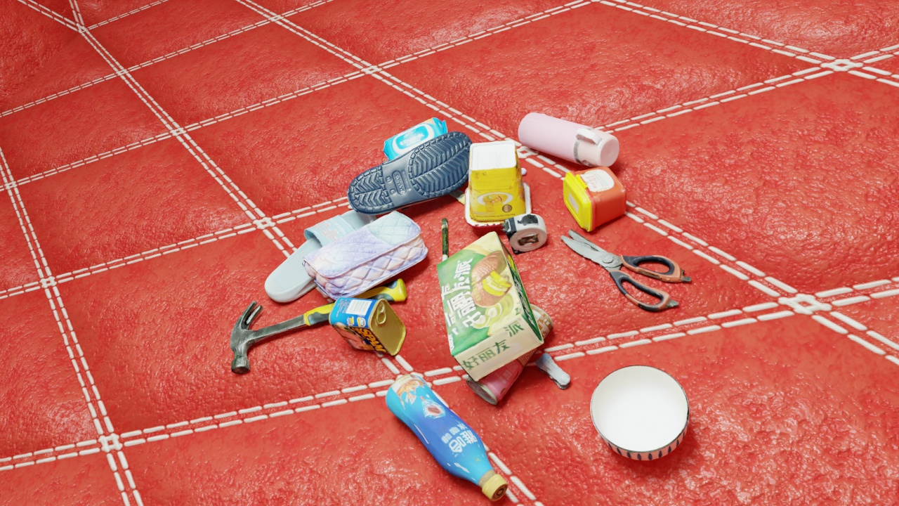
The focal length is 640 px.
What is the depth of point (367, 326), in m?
0.992
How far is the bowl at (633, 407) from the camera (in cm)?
80.5
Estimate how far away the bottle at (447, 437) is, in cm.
87.6
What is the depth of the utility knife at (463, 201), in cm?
116.7
